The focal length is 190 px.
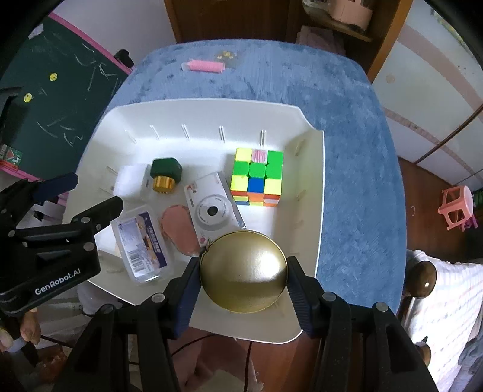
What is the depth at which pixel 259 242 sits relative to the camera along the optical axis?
101 millimetres

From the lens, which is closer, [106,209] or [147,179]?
[106,209]

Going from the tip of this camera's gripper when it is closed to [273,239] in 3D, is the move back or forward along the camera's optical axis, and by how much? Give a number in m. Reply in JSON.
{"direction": "forward", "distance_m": 0.104}

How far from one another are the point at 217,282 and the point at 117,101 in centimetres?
48.1

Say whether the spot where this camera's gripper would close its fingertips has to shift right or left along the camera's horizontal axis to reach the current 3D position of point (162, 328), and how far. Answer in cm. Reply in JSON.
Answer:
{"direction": "left", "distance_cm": 3.3}

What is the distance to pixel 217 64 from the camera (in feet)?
0.979

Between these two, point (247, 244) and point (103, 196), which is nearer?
point (247, 244)

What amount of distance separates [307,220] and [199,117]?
0.187m

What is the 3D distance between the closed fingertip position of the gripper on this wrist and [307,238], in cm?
7.7

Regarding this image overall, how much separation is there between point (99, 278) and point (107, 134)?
0.210 metres

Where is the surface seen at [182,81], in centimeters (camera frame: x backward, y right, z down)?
(-31.2, -13.4, -28.4)

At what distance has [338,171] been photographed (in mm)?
251

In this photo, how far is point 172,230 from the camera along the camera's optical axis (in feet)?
0.734

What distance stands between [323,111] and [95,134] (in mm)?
377

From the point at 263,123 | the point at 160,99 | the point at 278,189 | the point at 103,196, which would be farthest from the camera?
the point at 160,99

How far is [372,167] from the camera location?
0.824 feet

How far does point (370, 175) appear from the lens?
0.814 feet

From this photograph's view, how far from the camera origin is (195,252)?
0.716 feet

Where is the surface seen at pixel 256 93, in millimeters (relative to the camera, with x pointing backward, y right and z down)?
(-293, 21, -221)

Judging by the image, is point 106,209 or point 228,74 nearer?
point 106,209

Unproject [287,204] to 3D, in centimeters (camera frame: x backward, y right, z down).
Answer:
(-24.2, 5.6, -1.1)

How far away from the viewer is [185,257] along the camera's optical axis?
23.1cm

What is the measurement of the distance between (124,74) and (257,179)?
69.2 centimetres

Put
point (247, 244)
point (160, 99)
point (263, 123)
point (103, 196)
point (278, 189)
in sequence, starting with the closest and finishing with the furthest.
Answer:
point (247, 244)
point (278, 189)
point (263, 123)
point (103, 196)
point (160, 99)

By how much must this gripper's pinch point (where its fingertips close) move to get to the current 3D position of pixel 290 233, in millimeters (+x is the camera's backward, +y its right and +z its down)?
(-104, 56, -10)

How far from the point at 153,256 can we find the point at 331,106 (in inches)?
14.97

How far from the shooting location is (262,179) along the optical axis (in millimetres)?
194
